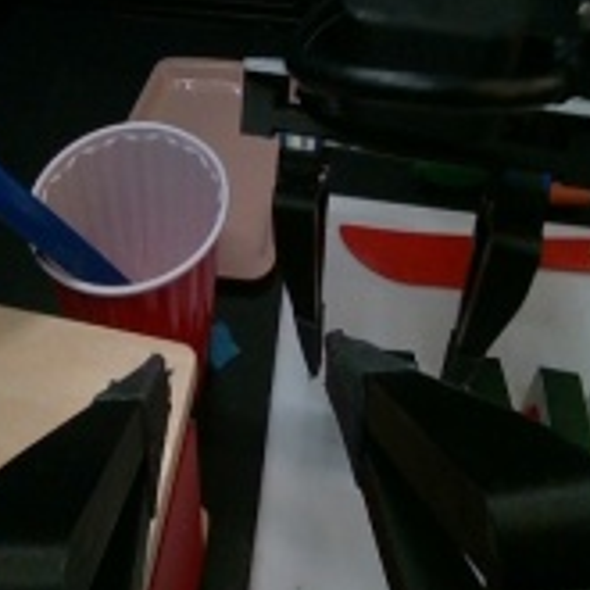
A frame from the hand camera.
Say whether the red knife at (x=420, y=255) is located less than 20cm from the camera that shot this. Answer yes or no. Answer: No.
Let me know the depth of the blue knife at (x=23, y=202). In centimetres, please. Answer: 19.1cm.
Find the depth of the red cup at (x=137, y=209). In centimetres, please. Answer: 29.3cm.
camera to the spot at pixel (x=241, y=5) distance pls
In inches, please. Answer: 22.0in.
